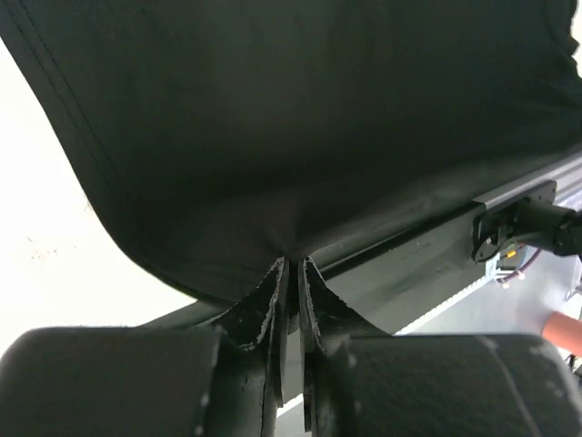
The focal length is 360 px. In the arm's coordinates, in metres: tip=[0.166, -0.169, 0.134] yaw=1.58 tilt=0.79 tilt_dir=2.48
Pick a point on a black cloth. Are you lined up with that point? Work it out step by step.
Black cloth: pixel (237, 134)
Going straight down, the gripper lands at: (195, 200)
Gap right in the picture: about 0.035 m
Gap up in the picture: about 0.046 m
Picture right, in the arm's axes = (cos(yaw), sin(yaw)) = (cos(1.58), sin(1.58)) = (-0.009, 1.000)
Picture up, in the arm's axes = (-sin(yaw), cos(yaw)) = (-1.000, -0.009)
Move = gap right * picture right + gap up * picture up = 0.035 * (-0.009, 1.000) + 0.046 * (-1.000, -0.009) = (-0.046, 0.035) m
Goal = tip + move = (0.166, -0.169) + (-0.046, 0.035) = (0.120, -0.134) m
Length of the move = sqrt((-0.046)^2 + 0.035^2) = 0.058 m
Lined up (within 0.02 m)? 0.058 >= 0.02, so no
